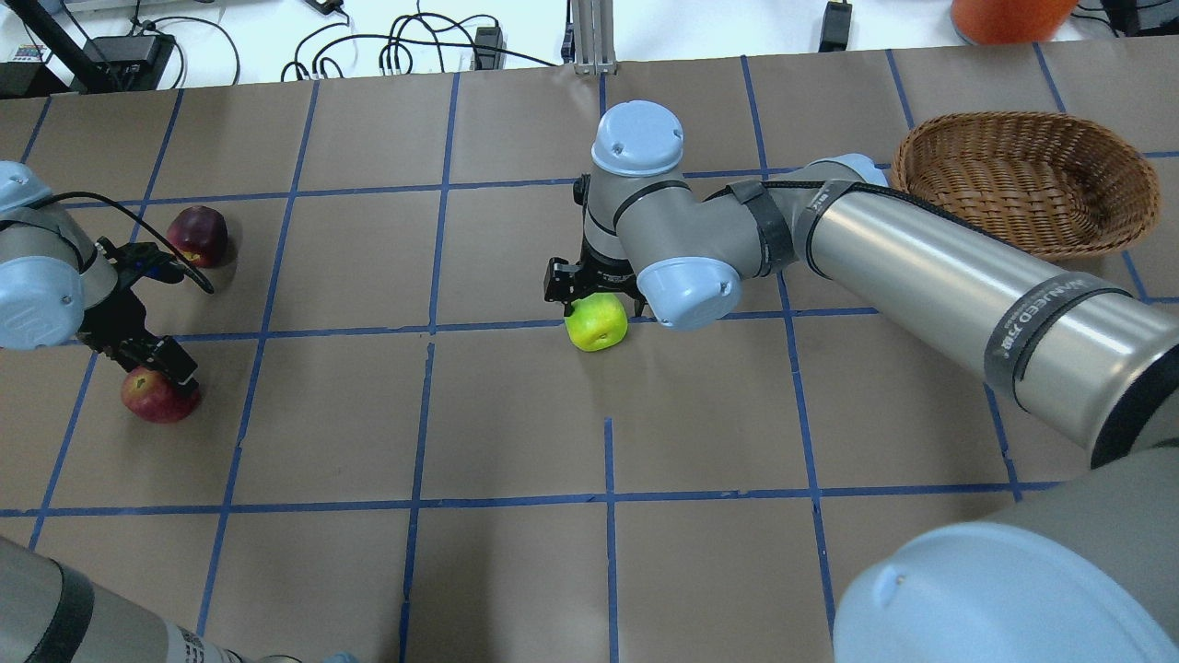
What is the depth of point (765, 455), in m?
0.798
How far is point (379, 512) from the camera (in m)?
0.795
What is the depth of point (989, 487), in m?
0.769
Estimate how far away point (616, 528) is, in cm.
77.2
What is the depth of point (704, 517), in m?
0.771
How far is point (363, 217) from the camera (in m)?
0.984
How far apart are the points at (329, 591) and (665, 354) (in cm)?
50.3
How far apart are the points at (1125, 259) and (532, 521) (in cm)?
86.6
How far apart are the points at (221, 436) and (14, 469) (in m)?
0.274
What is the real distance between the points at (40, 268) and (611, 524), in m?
0.616
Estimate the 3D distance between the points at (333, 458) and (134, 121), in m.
0.733
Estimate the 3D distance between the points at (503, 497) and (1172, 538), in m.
0.681
